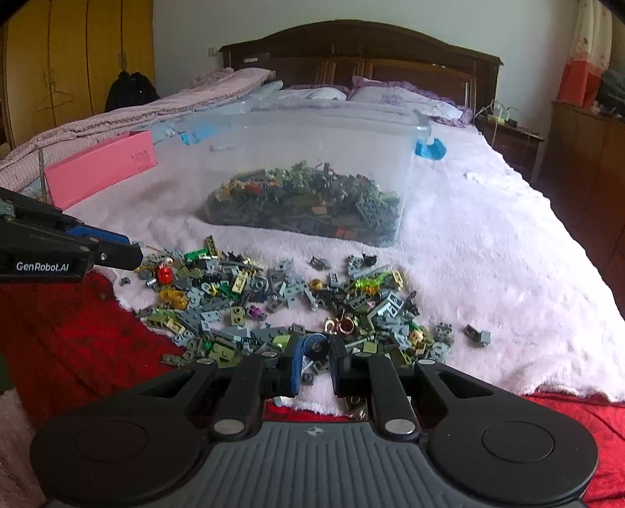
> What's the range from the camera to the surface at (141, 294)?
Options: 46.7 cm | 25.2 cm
25.2 cm
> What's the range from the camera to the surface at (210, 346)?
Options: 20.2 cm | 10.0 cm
20.2 cm
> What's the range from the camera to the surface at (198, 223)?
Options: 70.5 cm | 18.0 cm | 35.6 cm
35.6 cm
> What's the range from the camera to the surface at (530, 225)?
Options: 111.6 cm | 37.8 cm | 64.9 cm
37.8 cm
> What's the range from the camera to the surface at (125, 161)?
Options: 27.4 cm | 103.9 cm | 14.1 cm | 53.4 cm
53.4 cm
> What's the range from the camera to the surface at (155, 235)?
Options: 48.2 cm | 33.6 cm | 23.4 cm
33.6 cm
